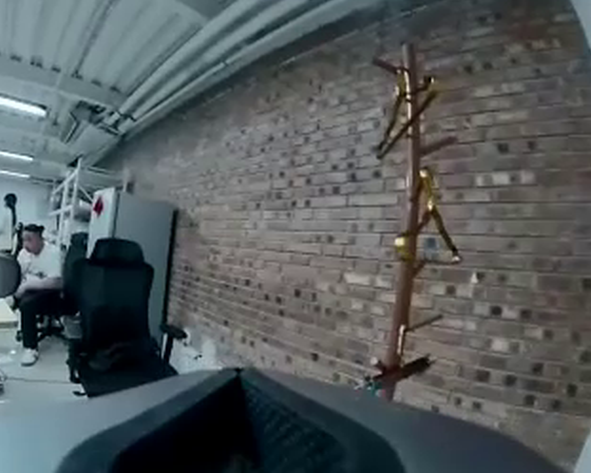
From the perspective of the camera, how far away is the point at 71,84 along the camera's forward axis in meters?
2.209

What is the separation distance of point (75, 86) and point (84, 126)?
0.734 metres

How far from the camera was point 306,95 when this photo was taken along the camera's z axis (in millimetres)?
1474

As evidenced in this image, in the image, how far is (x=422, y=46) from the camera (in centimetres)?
110.1

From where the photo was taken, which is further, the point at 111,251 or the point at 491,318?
the point at 111,251

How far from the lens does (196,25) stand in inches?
69.90

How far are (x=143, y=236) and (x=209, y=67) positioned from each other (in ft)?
4.386

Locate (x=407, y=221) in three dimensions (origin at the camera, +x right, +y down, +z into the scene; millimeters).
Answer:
(241, -32, 614)

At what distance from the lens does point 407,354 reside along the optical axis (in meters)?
1.057

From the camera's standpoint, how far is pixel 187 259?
2027mm

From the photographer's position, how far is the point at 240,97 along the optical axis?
5.981 feet

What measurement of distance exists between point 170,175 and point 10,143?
3.415 metres

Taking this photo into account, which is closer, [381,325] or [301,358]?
[381,325]

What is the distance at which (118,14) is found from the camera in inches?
60.31

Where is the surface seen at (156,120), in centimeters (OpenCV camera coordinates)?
(-144.3, -125.1, 268.3)

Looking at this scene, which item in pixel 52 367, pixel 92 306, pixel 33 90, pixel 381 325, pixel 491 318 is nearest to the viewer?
pixel 491 318

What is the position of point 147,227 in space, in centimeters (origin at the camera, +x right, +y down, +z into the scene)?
(-109.2, -7.0, 193.8)

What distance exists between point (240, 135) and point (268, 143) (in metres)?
0.285

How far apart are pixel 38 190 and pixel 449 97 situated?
516.3cm

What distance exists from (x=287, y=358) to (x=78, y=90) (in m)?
3.226

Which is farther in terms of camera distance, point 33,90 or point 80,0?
point 33,90

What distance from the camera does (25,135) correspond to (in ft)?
9.850

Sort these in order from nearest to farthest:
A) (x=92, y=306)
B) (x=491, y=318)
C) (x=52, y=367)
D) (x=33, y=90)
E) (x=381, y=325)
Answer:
(x=491, y=318) < (x=381, y=325) < (x=92, y=306) < (x=52, y=367) < (x=33, y=90)
